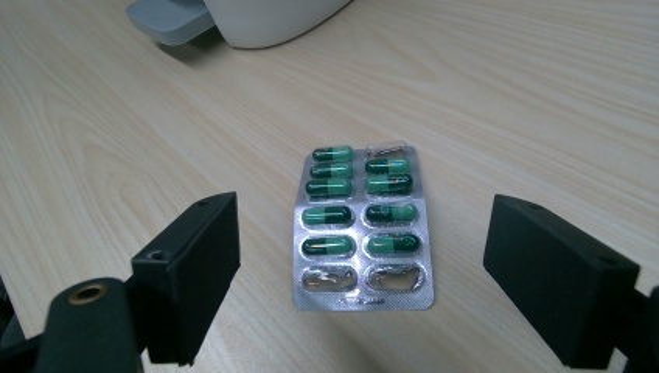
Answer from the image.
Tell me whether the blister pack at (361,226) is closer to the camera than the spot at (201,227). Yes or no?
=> No.
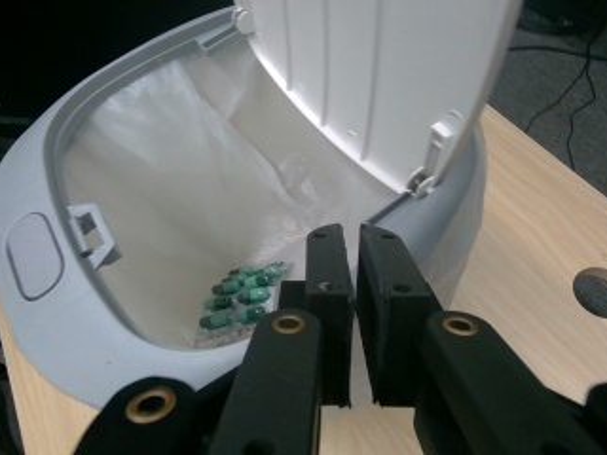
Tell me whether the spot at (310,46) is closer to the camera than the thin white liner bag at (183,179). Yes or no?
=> Yes.
